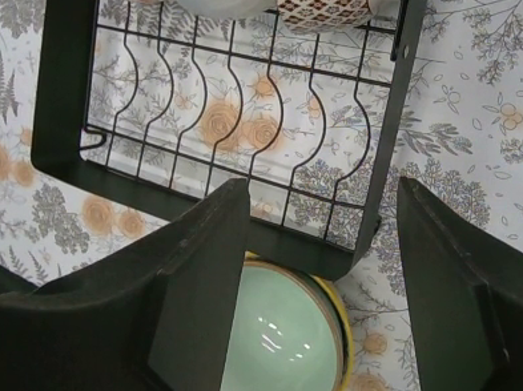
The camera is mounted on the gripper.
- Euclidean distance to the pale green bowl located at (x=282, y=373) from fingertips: 292 millimeters
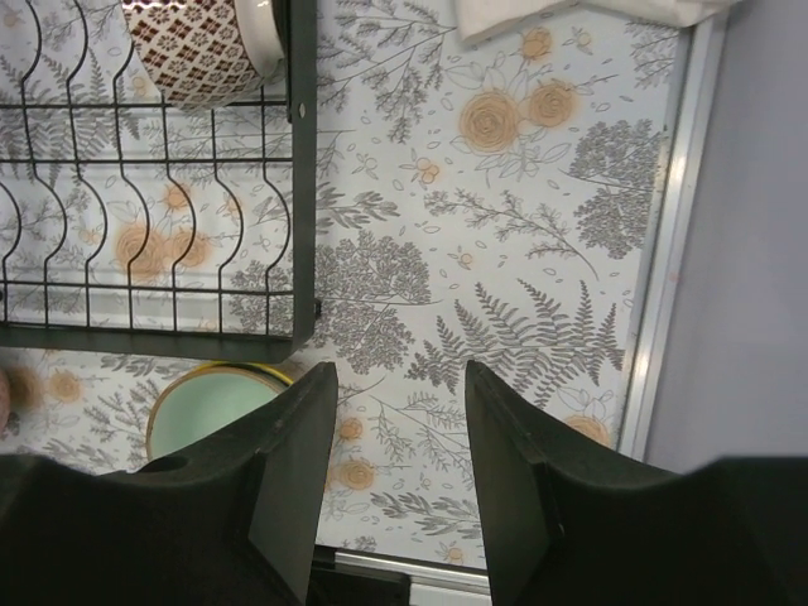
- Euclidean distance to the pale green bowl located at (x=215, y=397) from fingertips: 234 millimeters
